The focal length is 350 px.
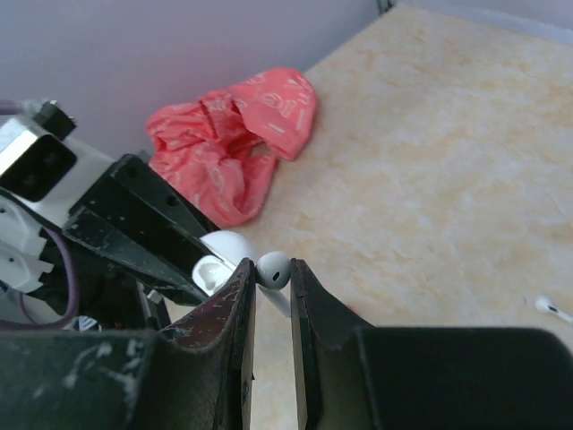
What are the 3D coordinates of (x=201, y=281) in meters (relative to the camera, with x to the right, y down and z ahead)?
(-0.052, 0.039, 0.216)

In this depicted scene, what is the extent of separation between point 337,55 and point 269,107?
0.24 m

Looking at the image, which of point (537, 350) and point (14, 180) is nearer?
point (537, 350)

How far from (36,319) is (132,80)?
0.47 metres

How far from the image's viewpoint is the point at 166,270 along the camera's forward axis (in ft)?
0.74

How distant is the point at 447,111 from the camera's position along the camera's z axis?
523mm

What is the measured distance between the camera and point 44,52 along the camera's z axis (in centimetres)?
56.8

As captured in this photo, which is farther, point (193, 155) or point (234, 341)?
point (193, 155)

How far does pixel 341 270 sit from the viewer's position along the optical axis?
0.45 m

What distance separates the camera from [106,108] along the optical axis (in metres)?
0.66

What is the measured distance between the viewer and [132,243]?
22.8 cm

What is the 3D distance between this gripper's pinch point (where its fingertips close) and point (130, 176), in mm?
140

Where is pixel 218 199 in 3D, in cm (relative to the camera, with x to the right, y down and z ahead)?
(-10.5, -2.8, 53.8)

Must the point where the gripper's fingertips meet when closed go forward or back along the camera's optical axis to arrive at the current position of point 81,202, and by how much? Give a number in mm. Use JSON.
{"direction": "forward", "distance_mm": 83}

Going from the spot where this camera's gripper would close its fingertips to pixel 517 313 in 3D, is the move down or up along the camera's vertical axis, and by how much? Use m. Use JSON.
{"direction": "down", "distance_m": 0.074}

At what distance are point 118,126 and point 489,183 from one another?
651 mm

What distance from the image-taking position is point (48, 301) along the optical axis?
1.467 ft

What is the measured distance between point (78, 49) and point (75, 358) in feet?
2.33

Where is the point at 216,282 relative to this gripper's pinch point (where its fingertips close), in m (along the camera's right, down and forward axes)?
(-0.039, 0.019, 0.063)

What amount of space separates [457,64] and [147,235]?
563 mm

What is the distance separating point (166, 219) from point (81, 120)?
54.5 centimetres

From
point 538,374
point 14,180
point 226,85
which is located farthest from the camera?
point 226,85

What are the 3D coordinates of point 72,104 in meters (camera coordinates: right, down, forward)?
(-0.387, -0.206, 0.630)

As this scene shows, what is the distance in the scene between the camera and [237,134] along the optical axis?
1.953 feet

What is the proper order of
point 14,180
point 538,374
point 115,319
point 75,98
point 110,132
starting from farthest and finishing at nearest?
point 110,132 → point 75,98 → point 115,319 → point 14,180 → point 538,374

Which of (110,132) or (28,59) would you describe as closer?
(28,59)

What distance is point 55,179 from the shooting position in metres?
0.23
